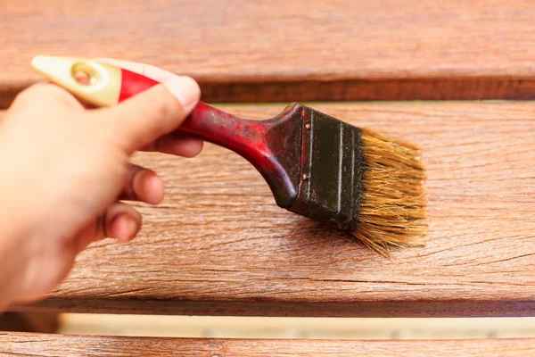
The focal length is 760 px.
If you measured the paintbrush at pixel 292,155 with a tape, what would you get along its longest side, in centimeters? Approximately 19.4 centimeters.
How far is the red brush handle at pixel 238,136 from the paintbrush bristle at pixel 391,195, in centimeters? Approximately 8.6 centimeters.
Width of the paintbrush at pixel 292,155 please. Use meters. Approximately 0.046 meters.
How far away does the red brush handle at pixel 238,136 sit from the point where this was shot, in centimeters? Approximately 34.2 centimeters.
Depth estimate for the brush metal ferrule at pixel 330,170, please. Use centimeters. Approximately 36.0 centimeters.
